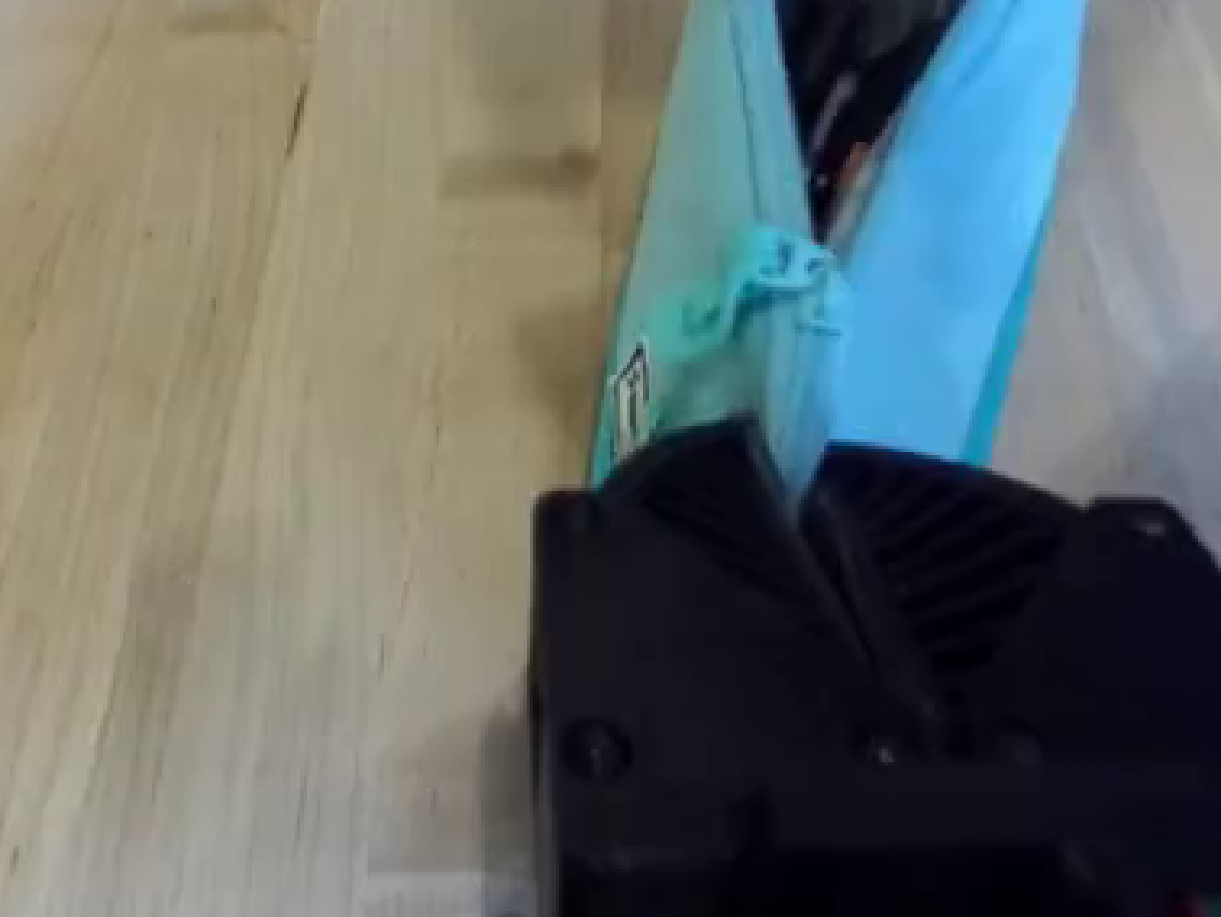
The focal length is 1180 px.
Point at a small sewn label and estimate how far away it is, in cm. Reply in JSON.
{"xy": [631, 382], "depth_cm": 22.1}
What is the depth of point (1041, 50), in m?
0.226
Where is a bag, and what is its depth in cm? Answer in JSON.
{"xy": [938, 130], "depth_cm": 21.3}
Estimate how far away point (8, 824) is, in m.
0.245
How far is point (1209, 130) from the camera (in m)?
0.351
